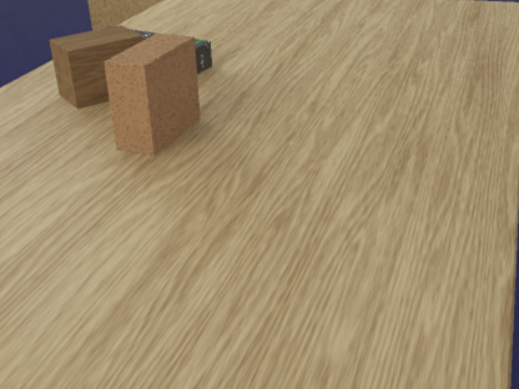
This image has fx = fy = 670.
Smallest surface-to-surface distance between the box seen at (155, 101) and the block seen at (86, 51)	3 inches
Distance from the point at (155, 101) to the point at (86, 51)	7 inches
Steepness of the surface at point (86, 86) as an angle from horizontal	90°
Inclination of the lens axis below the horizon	30°
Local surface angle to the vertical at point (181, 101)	0°
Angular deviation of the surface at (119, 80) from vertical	0°
